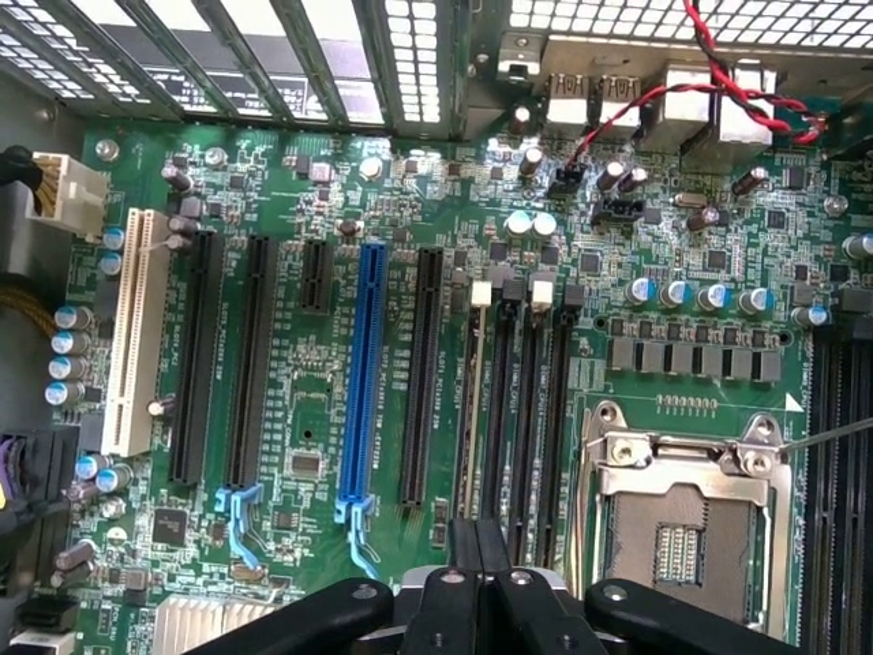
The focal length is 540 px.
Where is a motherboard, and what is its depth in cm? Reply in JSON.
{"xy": [352, 344], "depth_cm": 19.0}
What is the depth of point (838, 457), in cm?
18.9
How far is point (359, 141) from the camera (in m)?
0.201
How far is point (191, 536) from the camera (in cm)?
19.4
